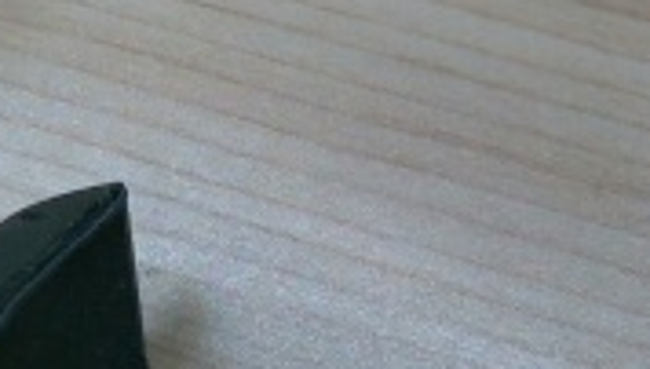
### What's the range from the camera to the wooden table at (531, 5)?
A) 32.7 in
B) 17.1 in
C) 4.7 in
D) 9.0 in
C)

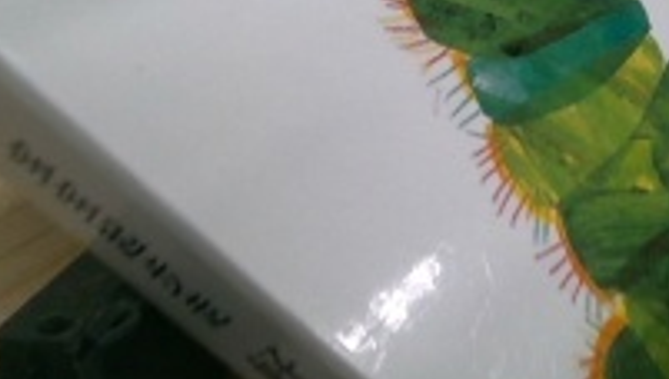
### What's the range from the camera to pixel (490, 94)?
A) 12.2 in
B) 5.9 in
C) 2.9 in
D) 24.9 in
C)

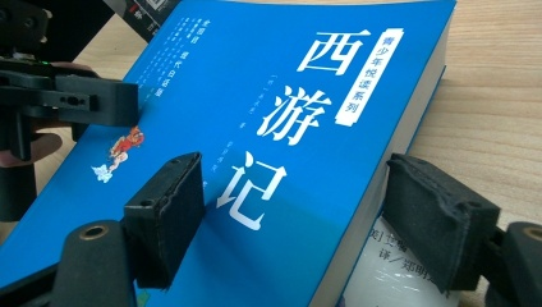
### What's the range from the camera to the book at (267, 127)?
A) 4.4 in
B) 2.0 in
A)

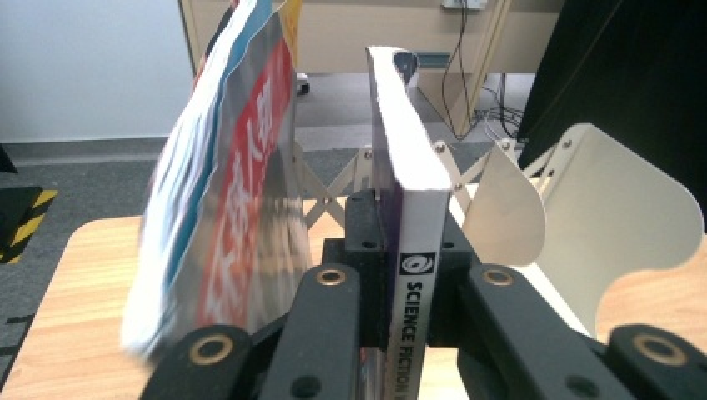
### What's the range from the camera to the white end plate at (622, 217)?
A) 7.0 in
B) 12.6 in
B)

